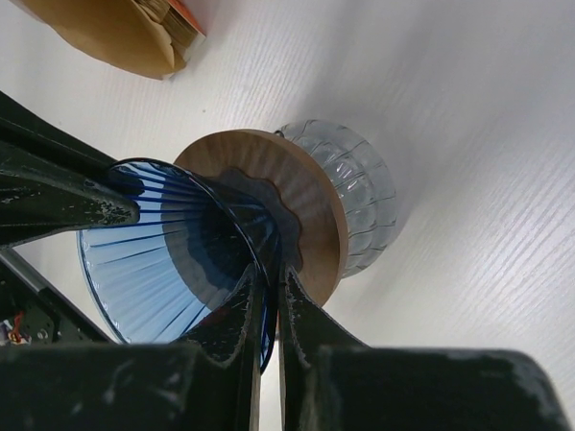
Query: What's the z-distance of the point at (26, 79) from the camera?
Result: Looking through the camera, the point at (26, 79) is about 38.6 cm away.
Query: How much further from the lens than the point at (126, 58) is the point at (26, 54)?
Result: The difference in camera distance, the point at (26, 54) minus the point at (126, 58), is 11.7 cm.
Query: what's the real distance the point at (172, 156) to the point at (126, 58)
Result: The straight-line distance between the point at (172, 156) and the point at (126, 58) is 8.9 cm.
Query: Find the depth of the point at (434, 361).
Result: The distance between the camera and the point at (434, 361) comes out to 3.3 cm.
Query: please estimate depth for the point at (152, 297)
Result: The estimated depth of the point at (152, 297) from the camera is 17.1 cm.
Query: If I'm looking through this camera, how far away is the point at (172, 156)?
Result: Judging by eye, the point at (172, 156) is 32.4 cm from the camera.
